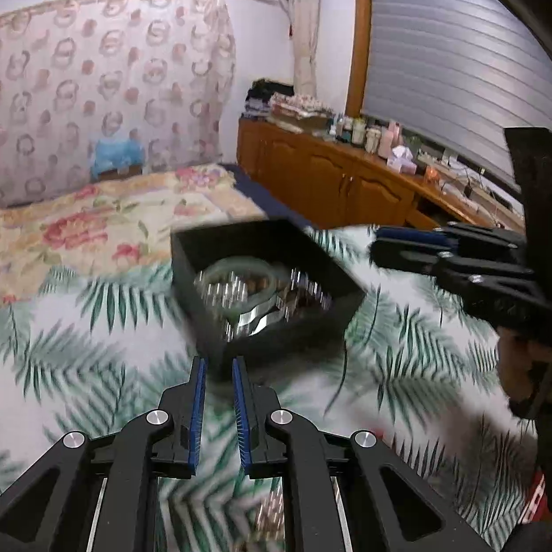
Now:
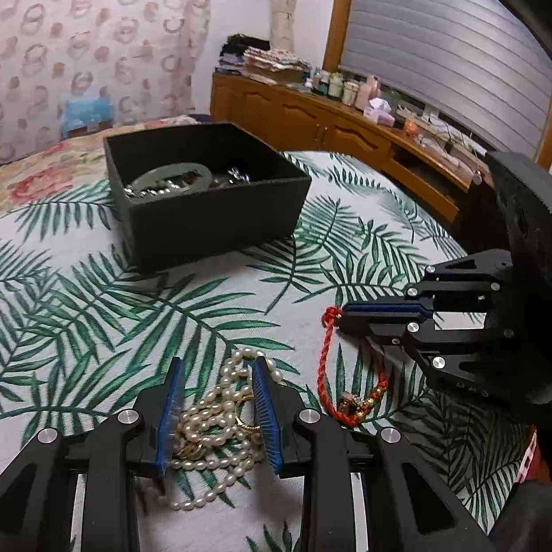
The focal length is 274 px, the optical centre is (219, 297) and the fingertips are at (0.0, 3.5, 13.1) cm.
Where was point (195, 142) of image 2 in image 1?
[253, 236]
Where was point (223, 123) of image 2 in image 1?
[280, 219]
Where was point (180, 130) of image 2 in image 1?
[241, 226]
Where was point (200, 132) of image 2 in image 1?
[259, 228]
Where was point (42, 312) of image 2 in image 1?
[126, 412]
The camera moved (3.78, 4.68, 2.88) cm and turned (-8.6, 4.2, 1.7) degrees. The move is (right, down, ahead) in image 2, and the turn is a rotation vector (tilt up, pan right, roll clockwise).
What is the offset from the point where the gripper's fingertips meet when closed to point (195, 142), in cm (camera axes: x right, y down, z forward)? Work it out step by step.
Same point in image 1: (253, 236)
Lens distortion: too large to triangulate
Estimated depth ~ 23.3 cm
Right of the camera ~ -2.3 cm
Down from the camera ~ -14.9 cm
From the fingertips = (right, down, depth) - fingertips = (-2.3, -14.9, 23.3) - (0.0, 3.5, 13.1) = (-2.3, -18.4, 10.2) cm
If I closed now, would that point be between the fingertips? no
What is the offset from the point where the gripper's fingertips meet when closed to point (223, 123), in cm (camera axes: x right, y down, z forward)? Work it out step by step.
Same point in image 1: (280, 219)
Lens distortion: too large to triangulate
Estimated depth ~ 23.0 cm
Right of the camera ~ 0.4 cm
Down from the camera ~ -17.1 cm
From the fingertips = (right, down, depth) - fingertips = (0.4, -17.1, 23.0) - (0.0, 3.5, 13.1) = (0.4, -20.6, 9.9) cm
If I closed now, would that point be between the fingertips? no
